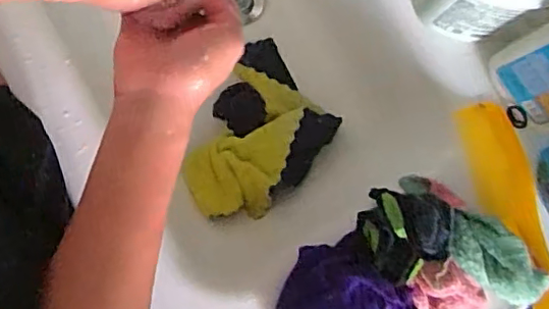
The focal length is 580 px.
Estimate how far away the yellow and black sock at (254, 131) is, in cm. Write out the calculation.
Edge pixels: (288, 70), (201, 214)
Real span ≈ 18.0 cm
Span in pixels = √((288 − 201)² + (214 − 70)²) = 168 px
Depth = focal length × real span ÷ span in pixels = 580 × 18.0 ÷ 168 = 62.1 cm
